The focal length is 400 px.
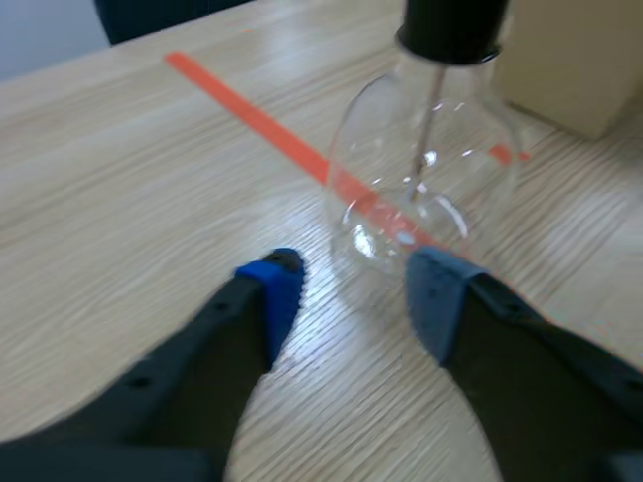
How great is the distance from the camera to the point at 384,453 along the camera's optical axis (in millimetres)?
165

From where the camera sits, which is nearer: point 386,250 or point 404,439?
point 404,439

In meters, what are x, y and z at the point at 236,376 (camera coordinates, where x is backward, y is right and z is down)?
(-0.096, -0.021, 0.031)

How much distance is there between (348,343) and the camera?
0.643ft

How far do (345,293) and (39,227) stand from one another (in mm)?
198

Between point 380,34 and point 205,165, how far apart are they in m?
0.26

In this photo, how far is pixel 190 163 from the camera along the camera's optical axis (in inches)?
11.19

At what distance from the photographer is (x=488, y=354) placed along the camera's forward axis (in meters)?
0.10

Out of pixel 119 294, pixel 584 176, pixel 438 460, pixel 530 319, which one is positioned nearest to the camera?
pixel 530 319

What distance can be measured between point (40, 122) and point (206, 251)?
217 mm

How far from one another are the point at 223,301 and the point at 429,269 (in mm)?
65

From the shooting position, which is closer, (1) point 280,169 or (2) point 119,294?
(2) point 119,294

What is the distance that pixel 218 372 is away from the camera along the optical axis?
8.6cm

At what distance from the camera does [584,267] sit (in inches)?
8.75

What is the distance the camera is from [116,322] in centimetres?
20.5

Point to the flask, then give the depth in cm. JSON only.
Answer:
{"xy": [422, 172], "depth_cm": 16.3}

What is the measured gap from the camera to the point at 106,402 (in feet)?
0.21

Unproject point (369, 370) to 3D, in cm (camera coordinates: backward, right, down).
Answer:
(-18.8, 2.1, 5.8)
